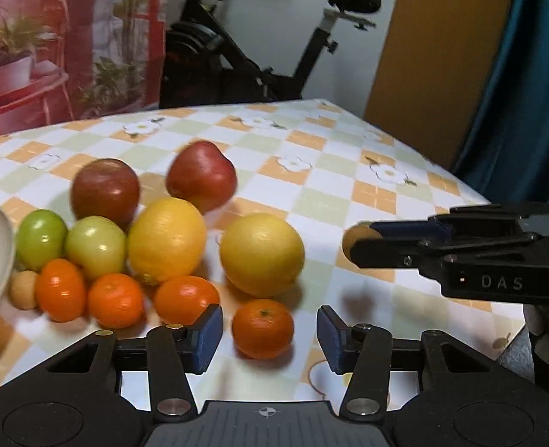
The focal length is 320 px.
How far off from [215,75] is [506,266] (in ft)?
4.572

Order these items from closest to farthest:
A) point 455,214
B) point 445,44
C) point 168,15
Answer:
point 455,214 < point 445,44 < point 168,15

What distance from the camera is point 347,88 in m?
1.410

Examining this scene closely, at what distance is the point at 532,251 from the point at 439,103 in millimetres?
844

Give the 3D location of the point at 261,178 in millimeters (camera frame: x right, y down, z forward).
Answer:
(-14, -51, 360)

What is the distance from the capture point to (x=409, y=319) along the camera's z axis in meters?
0.231

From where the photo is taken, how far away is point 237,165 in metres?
0.375

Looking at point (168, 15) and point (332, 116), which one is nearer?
point (332, 116)

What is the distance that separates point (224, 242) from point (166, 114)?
354 millimetres

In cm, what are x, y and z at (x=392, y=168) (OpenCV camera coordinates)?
(17.3, -8.1, 44.6)

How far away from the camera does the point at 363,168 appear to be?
43.0 centimetres

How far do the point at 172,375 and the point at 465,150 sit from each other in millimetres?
998

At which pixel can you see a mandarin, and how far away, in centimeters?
[263, 327], 17.5 centimeters

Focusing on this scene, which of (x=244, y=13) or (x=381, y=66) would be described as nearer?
(x=381, y=66)

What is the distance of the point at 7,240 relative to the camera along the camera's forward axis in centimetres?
19.5

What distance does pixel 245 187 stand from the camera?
13.38 inches

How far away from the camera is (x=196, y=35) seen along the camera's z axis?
3.873ft

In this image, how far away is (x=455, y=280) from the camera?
13.2 centimetres
